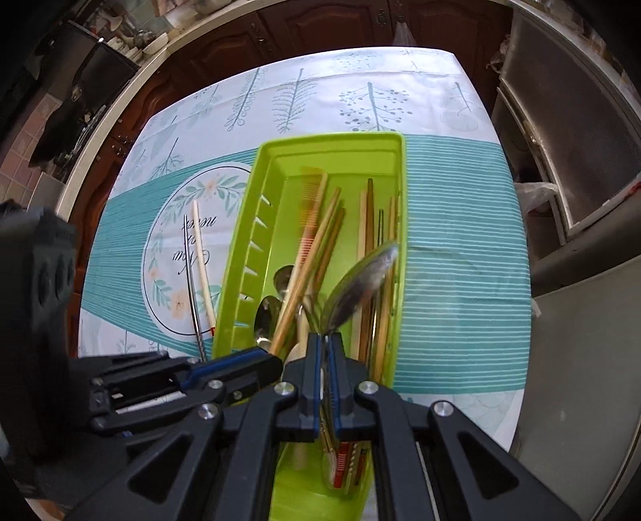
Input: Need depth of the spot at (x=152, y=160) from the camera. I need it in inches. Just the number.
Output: 12.9
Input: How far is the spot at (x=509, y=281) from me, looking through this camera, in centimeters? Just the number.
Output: 15.2
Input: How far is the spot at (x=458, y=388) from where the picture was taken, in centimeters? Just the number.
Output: 14.6
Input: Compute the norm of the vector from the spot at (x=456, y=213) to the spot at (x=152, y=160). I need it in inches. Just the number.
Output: 18.5
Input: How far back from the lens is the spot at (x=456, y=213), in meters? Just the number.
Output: 0.176
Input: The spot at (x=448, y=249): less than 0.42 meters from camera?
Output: yes
